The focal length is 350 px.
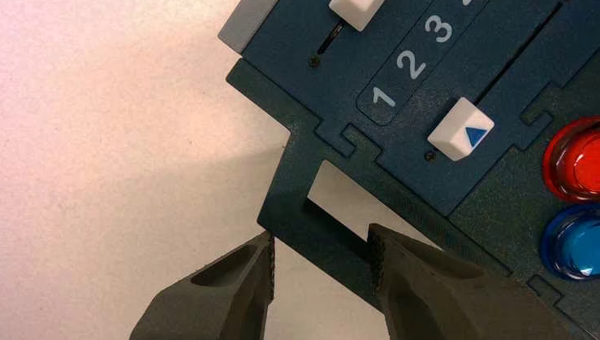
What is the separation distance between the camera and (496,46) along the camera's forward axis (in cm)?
12.4

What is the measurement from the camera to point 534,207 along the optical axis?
13.7 cm

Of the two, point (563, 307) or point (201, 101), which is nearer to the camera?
point (563, 307)

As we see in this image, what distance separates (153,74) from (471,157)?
165 mm

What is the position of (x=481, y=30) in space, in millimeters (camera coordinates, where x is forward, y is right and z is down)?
(123, 63, -48)

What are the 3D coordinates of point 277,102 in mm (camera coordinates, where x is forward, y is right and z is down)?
(128, -8, -24)

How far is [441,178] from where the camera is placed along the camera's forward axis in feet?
0.440

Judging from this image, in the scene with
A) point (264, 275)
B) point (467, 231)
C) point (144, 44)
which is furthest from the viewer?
point (144, 44)

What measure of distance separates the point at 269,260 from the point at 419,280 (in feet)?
0.181

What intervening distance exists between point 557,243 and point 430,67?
0.279ft

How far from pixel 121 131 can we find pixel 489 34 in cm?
18.5

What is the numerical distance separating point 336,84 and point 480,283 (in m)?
0.078

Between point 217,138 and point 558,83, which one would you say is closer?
point 558,83

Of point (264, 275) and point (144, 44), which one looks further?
point (144, 44)

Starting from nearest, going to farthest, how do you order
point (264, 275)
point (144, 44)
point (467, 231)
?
1. point (264, 275)
2. point (467, 231)
3. point (144, 44)

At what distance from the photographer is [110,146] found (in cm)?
20.0

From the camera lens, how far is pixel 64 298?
22.2cm

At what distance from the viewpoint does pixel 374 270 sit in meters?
0.133

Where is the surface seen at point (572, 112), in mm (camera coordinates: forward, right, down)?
(129, 100, -21)

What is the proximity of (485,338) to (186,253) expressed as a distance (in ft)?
0.590

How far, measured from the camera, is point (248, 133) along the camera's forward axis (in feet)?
0.661

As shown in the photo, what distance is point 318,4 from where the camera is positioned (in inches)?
4.74

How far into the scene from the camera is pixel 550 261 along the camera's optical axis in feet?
0.455
